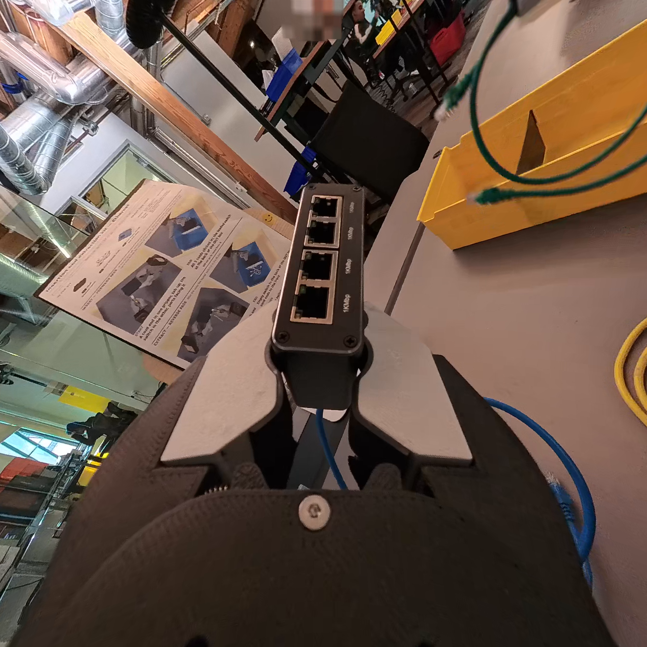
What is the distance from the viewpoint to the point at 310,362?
0.088 metres

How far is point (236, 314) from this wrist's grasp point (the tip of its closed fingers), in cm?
33.4

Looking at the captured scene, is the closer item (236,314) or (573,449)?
(573,449)

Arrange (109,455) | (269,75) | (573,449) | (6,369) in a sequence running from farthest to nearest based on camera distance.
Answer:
(6,369) → (269,75) → (573,449) → (109,455)

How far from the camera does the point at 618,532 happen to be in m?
0.216

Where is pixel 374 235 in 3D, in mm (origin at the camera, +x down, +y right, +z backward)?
(-731, 426, -2251)

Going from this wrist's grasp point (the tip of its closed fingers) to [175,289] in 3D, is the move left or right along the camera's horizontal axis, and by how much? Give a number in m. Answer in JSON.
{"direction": "left", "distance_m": 0.233}

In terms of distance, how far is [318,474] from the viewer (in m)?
0.476

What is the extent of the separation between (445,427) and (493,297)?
16.36 inches

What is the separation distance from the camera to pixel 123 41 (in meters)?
2.524

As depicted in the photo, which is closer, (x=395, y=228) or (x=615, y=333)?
(x=615, y=333)

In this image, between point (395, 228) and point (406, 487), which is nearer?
point (406, 487)

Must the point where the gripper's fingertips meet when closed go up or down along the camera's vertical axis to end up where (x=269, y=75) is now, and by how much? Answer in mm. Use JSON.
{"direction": "up", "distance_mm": 1821}

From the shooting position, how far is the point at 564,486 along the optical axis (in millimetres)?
251

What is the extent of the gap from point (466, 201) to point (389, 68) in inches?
187.35

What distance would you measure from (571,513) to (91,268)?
677mm

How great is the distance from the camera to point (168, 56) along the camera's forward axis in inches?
153.51

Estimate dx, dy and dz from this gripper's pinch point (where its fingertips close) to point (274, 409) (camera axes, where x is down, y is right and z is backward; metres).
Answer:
(0.032, -0.013, 0.070)

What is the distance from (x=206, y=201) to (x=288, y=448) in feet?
1.645

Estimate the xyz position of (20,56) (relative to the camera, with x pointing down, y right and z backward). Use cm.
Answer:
(-204.8, -232.1, -207.9)

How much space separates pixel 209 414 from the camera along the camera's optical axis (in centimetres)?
7.3

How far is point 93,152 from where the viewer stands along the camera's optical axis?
315.5 centimetres

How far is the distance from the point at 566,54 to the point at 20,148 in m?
3.432

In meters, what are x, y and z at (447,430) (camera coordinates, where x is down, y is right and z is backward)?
(0.027, 0.031, -0.068)

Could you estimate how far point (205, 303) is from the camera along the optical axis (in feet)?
1.426

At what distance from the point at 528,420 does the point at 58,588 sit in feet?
1.134

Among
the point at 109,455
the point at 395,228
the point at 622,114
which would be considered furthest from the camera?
the point at 395,228
